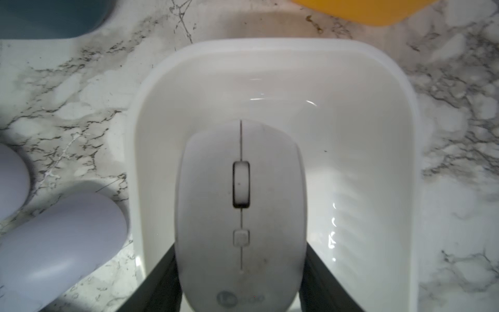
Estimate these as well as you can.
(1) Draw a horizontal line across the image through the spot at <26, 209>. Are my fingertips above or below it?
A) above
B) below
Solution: B)
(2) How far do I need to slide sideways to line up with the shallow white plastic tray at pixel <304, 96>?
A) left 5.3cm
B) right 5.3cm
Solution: B)
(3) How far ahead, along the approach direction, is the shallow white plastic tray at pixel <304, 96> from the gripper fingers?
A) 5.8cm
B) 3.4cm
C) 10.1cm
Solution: C)
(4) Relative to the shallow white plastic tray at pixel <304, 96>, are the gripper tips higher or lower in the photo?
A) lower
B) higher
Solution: A)
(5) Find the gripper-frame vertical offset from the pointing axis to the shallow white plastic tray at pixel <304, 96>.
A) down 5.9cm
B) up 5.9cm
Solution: B)
